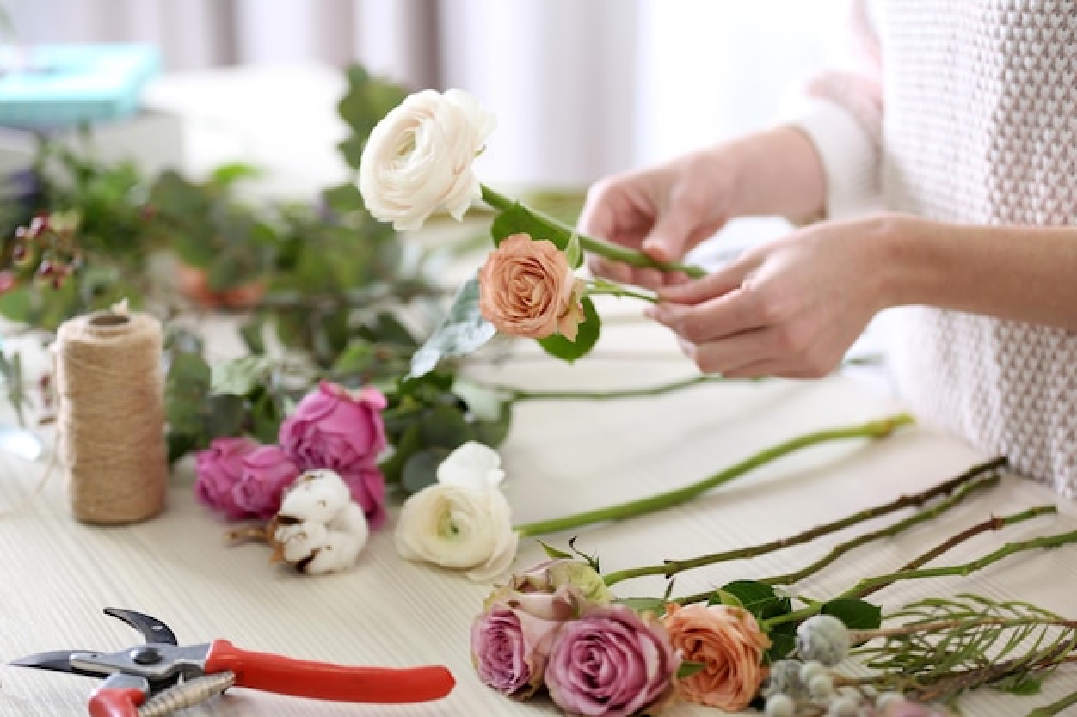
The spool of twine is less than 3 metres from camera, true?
yes
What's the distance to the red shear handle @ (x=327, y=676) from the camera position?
Looks like 1.03 metres.
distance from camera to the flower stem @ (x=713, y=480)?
About 1.27 metres from the camera.
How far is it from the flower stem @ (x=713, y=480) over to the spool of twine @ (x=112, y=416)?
They're about 0.35 metres apart.
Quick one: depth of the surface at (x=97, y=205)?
1.63 metres from the camera.
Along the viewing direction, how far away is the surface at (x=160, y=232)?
It's roughly 1.62 metres from the lens.
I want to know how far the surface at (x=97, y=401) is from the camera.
The depth is 1.20 metres.
